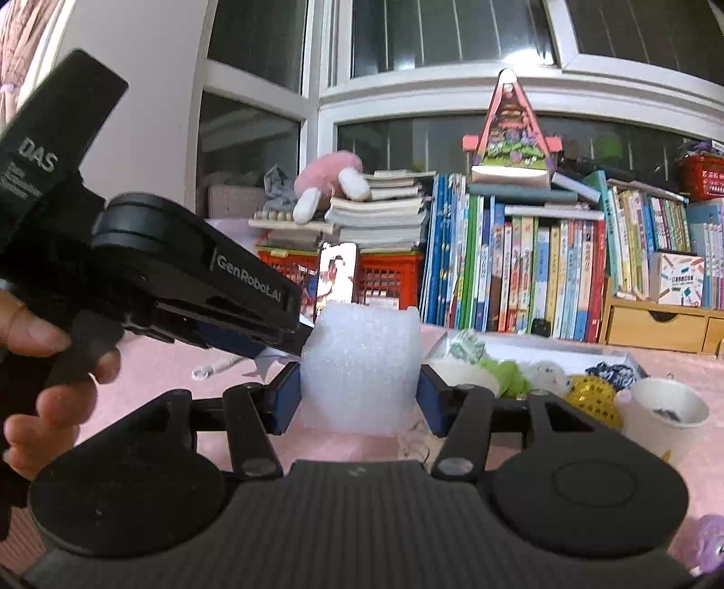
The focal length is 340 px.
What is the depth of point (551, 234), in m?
0.556
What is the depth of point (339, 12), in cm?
83.0
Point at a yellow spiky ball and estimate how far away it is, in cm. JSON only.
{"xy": [588, 399], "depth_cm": 26.4}
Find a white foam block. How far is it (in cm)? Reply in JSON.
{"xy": [360, 367], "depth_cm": 12.8}
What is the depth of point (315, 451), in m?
0.262
